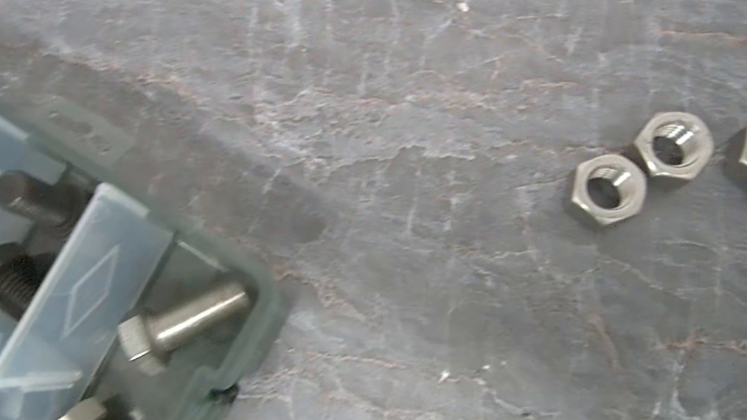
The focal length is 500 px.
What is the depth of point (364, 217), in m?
0.21
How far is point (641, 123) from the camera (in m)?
0.20
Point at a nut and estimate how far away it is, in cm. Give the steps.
Location: (607, 181)
Endpoints: (601, 226), (614, 154)
Apparent span = √((614 − 601)² + (226 − 154)²) = 73 px
Physical span ≈ 2.6 cm
Distance = focal length × physical span / apparent span = 500 × 2.6 / 73 = 17.8 cm
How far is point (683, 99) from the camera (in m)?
0.19
